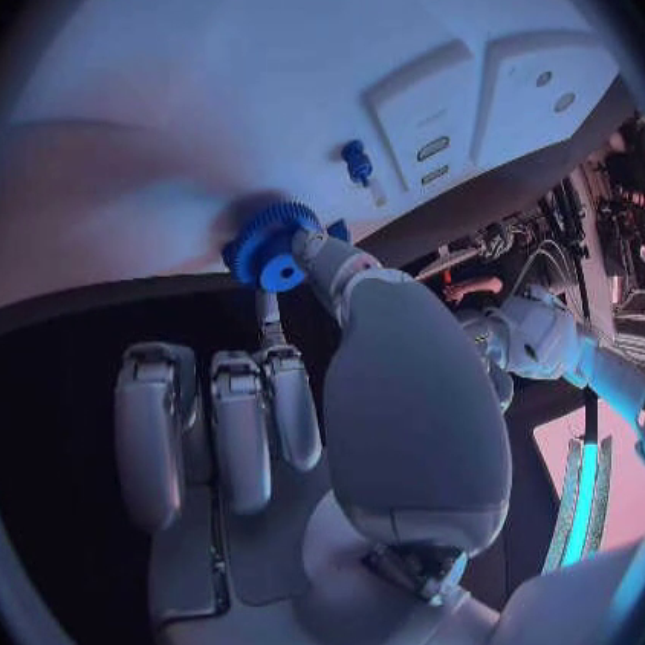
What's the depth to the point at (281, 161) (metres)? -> Estimated at 0.092 metres.
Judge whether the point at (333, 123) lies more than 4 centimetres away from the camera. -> yes
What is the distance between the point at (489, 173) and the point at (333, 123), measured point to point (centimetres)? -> About 20.6 centimetres.
